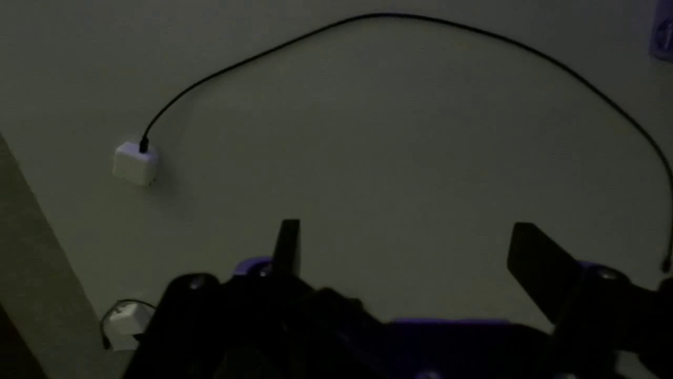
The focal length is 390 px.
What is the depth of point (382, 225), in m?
0.54
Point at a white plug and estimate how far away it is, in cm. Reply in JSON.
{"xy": [134, 167], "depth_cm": 48.0}
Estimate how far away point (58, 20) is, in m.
0.42
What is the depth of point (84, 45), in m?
0.44
